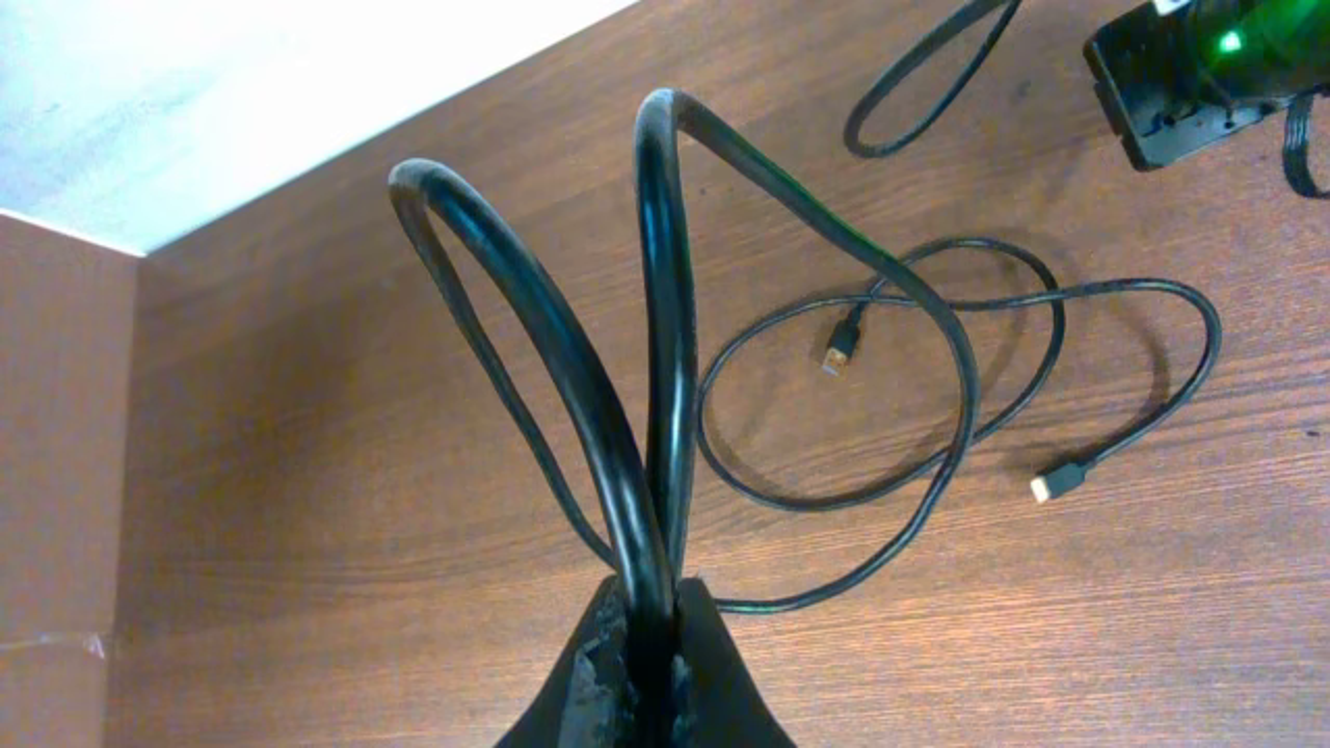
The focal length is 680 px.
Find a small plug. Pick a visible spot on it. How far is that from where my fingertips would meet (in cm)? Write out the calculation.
Where the fingertips would meet: pixel (660, 614), depth ≈ 9.5 cm
Small plug: pixel (1060, 478), depth ≈ 34.2 cm
Forward = object depth − fingertip depth = 34.2 − 9.5 = 24.7 cm
Right of the fingertips ≈ 20.2 cm
Down from the fingertips ≈ 1.9 cm
Straight-line distance = √(forward² + right² + down²) = √(24.7² + 20.2² + 1.9²) = 32.0 cm
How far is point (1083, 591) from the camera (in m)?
0.339
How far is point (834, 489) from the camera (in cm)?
40.0
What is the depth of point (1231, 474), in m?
0.323
